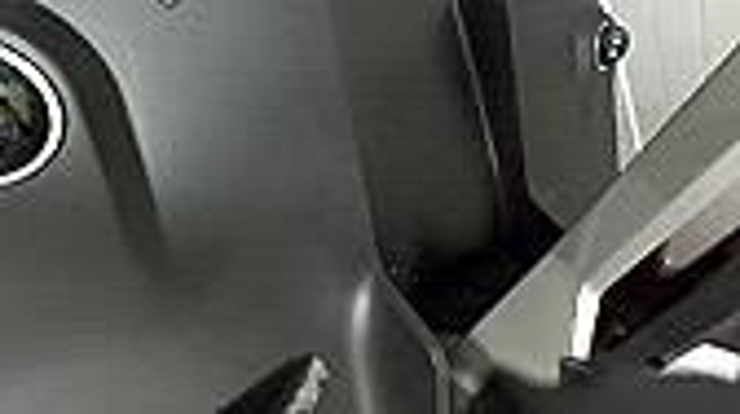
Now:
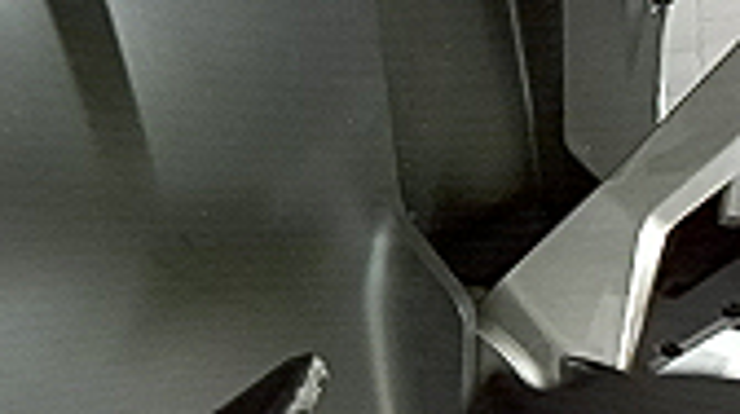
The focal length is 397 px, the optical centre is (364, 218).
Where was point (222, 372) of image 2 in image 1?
out of view
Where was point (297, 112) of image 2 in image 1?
[285, 196]
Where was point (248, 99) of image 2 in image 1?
[245, 191]
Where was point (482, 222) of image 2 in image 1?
[457, 269]
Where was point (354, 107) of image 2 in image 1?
[334, 187]
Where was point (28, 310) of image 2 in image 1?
[70, 378]
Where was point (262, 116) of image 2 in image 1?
[256, 203]
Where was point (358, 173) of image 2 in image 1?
[340, 241]
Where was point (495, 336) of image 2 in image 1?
[468, 381]
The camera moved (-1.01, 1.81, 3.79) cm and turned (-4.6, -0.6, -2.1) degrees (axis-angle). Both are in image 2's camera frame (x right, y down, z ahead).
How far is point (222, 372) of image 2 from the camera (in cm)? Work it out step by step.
Same point in image 1: out of view, so can't triangulate
Estimated depth: about 17.9 cm
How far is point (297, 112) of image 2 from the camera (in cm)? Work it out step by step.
Same point in image 1: (285, 196)
Lens distortion: small
Without the rotation = (285, 196) rotated by (4.6, 0.6, 2.1) degrees = (290, 161)
Parallax in y = 161 - 112 = 49 px
Pixels from centre = 161 - 218 = -57 px
Depth = (focal length * move down - pixels from centre * move ahead) / parallax = (397 * 1.81 - (-57) * 3.79) / 49 = (718.57 - (-216.03)) / 49 = 934.6 / 49 = 19.1 cm
